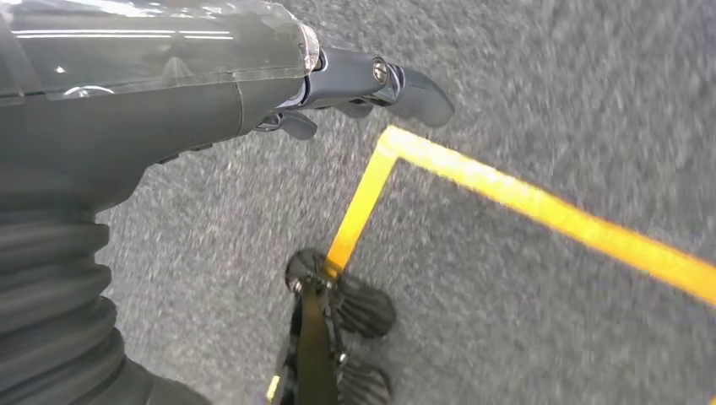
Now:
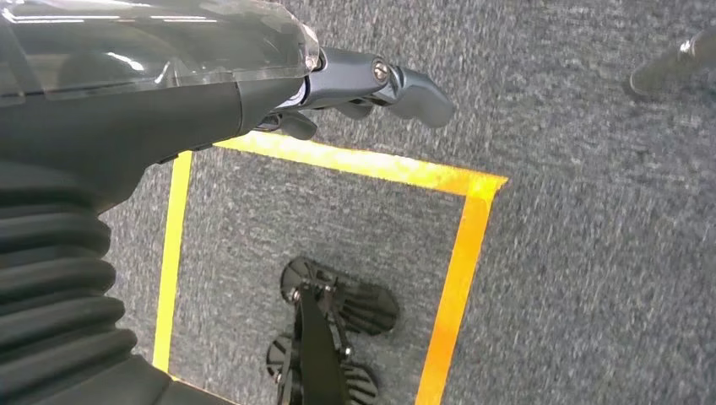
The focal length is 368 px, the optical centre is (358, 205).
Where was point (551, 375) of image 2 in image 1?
out of view
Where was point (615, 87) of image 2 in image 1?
out of view
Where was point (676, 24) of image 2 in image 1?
out of view
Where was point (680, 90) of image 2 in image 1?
out of view
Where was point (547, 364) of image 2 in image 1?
out of view
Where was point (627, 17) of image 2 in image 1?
out of view
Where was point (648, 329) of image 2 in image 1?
out of view
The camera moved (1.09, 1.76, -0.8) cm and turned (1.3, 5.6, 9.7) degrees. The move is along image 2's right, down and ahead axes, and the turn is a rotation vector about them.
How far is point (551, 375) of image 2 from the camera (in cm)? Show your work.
Same point in image 1: out of view, so can't triangulate
Depth by eye ≈ 14.1 cm
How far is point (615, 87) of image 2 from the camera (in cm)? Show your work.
Same point in image 1: out of view, so can't triangulate
Depth by eye ≈ 13.0 cm
